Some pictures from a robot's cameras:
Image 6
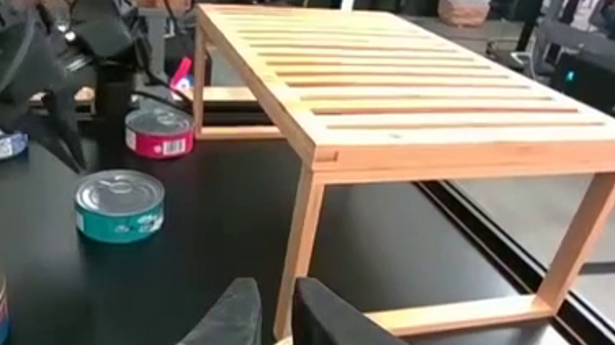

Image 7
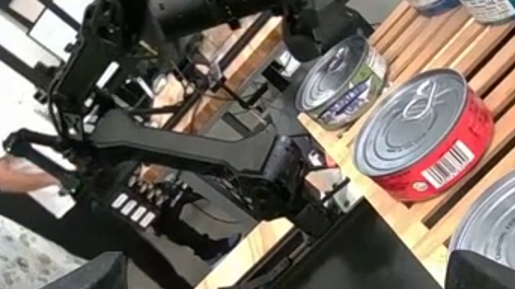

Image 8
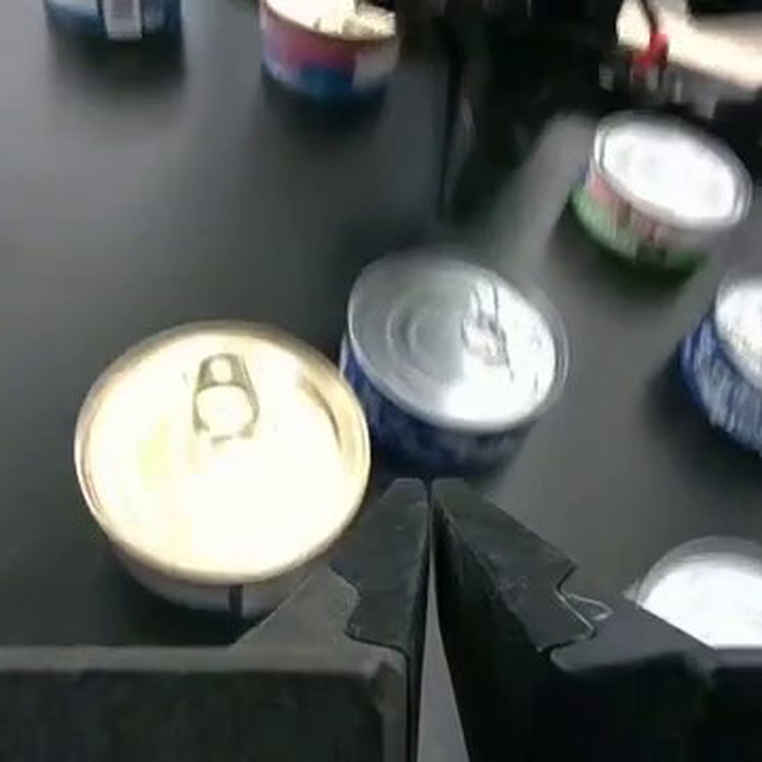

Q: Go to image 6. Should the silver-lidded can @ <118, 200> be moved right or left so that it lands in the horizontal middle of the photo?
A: right
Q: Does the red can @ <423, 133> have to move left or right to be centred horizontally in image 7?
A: left
